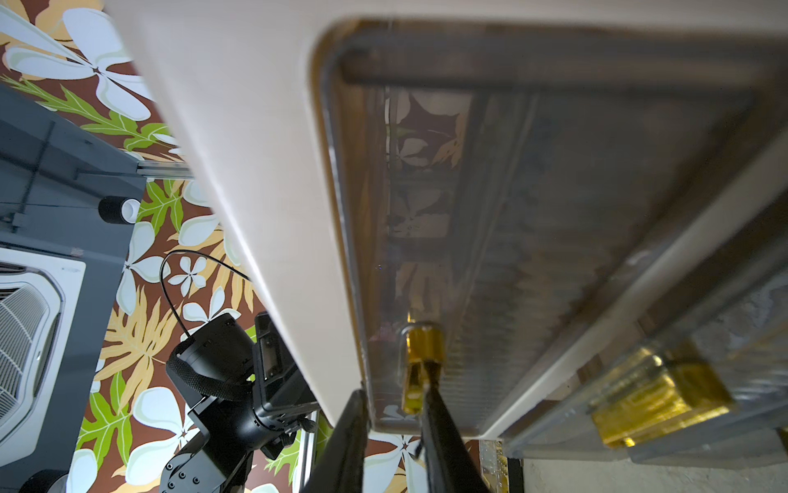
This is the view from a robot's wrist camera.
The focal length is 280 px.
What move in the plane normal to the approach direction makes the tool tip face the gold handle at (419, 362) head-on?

0.8 centimeters right, then 1.9 centimeters up.

